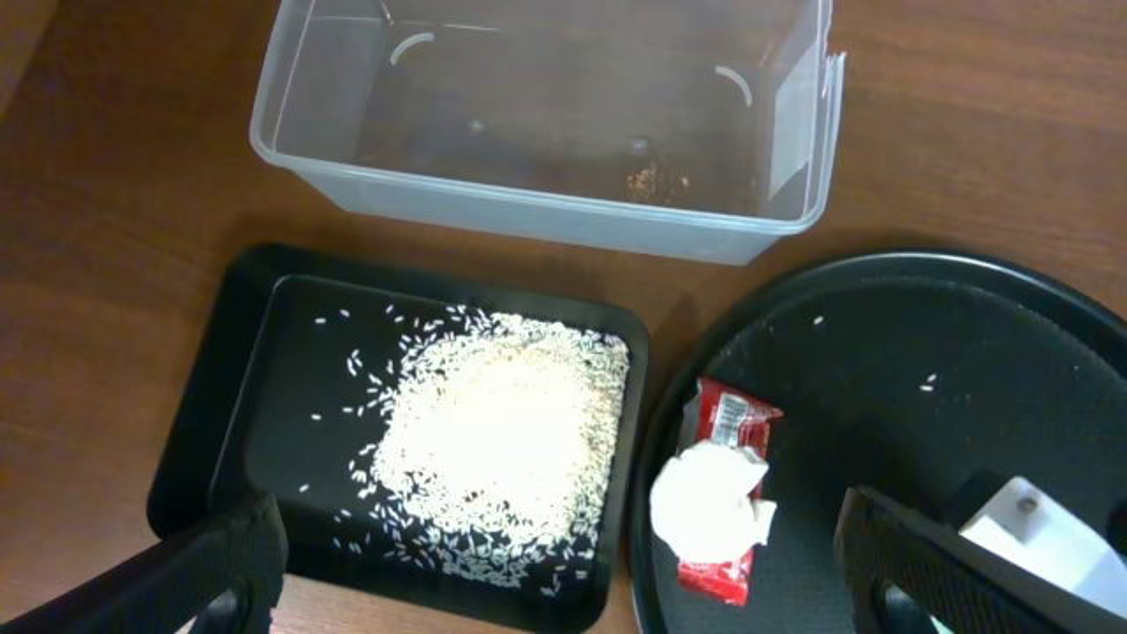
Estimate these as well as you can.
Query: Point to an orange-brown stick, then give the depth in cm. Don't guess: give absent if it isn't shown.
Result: absent
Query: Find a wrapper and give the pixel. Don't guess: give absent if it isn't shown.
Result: x=735, y=420
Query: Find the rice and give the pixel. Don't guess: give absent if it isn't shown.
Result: x=495, y=423
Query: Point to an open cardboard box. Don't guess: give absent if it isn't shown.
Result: absent
